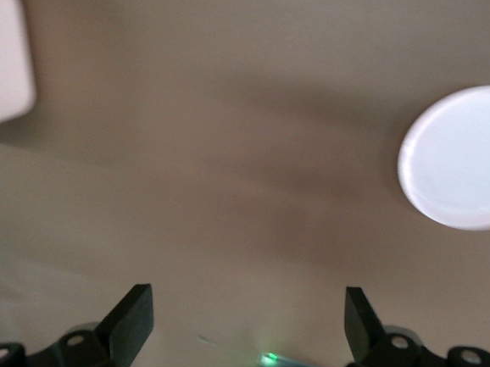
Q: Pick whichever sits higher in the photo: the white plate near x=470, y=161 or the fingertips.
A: the white plate near x=470, y=161
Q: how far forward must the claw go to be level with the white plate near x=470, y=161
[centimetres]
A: ~26.1 cm
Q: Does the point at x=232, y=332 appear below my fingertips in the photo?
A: yes
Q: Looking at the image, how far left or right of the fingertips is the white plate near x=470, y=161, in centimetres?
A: 26.7 cm right
